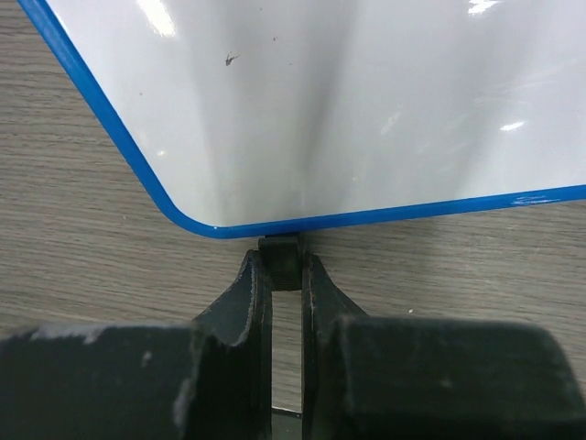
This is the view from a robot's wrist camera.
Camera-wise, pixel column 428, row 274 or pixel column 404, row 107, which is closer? pixel column 404, row 107
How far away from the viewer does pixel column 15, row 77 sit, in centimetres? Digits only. 16.2
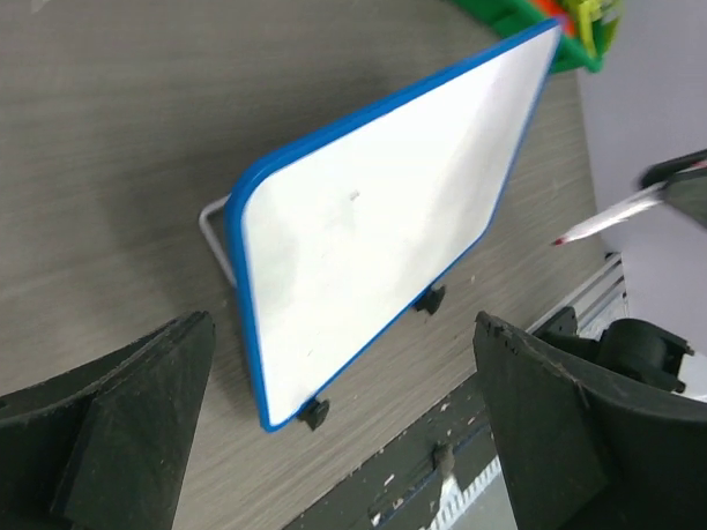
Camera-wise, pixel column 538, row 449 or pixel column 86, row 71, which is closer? pixel column 538, row 449
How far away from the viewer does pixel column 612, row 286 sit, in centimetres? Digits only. 74.4
